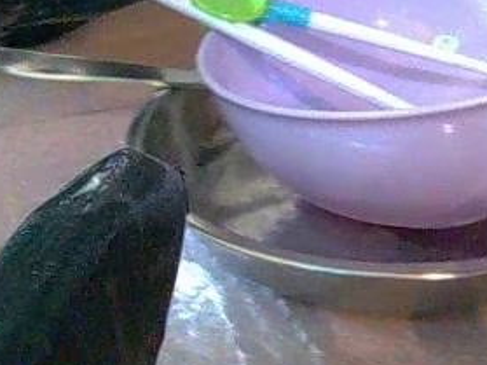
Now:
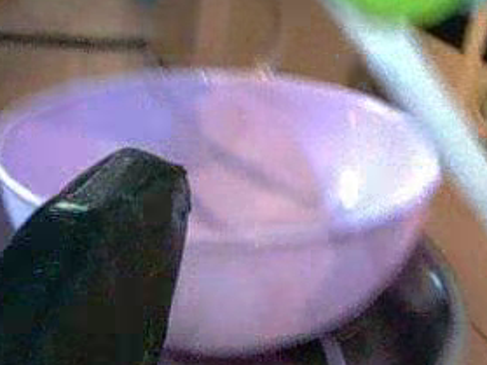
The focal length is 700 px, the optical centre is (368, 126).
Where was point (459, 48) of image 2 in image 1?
out of view
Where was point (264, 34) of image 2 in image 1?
out of view
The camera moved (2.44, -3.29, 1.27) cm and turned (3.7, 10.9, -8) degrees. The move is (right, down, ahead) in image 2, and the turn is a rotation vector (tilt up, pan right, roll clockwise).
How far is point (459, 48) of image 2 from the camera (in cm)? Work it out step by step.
Match in image 1: out of view, so can't triangulate
Depth ≈ 42.8 cm
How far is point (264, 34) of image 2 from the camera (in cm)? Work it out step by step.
Match in image 1: out of view, so can't triangulate
Depth ≈ 40.4 cm
